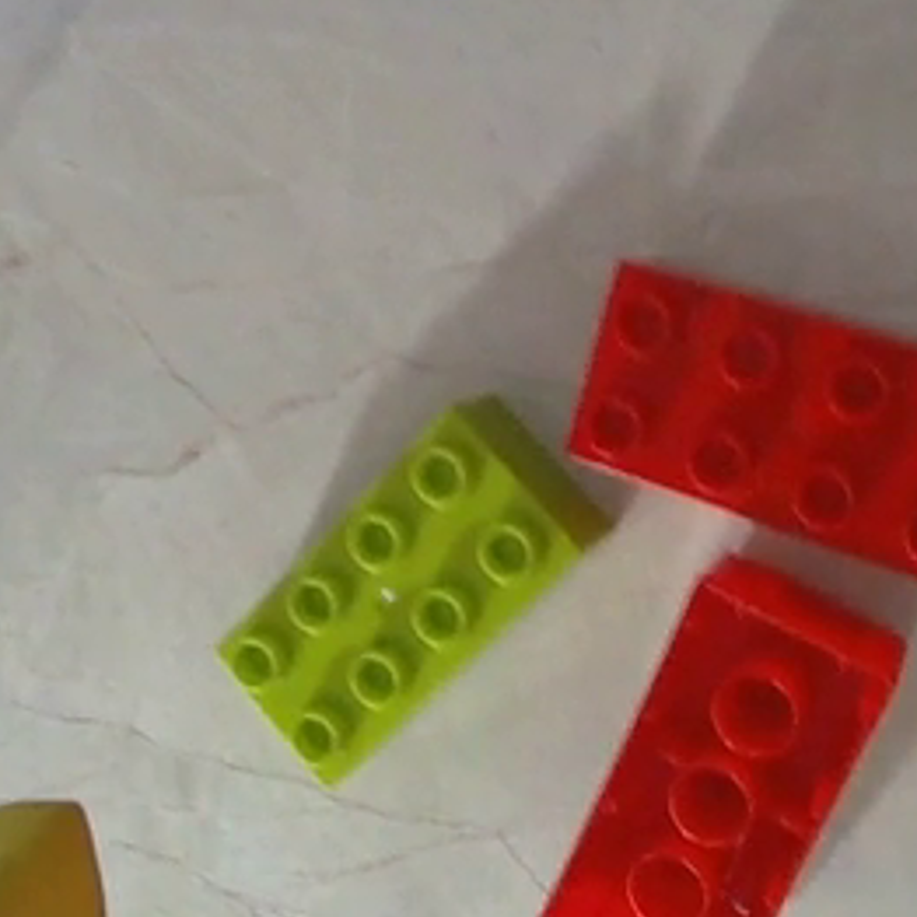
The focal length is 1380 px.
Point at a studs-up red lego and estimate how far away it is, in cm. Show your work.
Pixel: (876, 446)
Edge pixels: (773, 527), (834, 319)
Size in the image = sqrt((834 - 773)^2 + (527 - 319)^2) = 217 px
Physical size ≈ 3.1 cm
Depth = focal length * physical size / size in the image = 1380 * 3.1 / 217 = 19.7 cm
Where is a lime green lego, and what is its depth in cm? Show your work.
Pixel: (470, 526)
Edge pixels: (266, 716), (547, 453)
Size in the image = sqrt((547 - 266)^2 + (716 - 453)^2) = 385 px
Physical size ≈ 6.6 cm
Depth = focal length * physical size / size in the image = 1380 * 6.6 / 385 = 23.7 cm
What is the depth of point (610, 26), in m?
0.224
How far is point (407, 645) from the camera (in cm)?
22.3
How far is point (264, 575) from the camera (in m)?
0.255
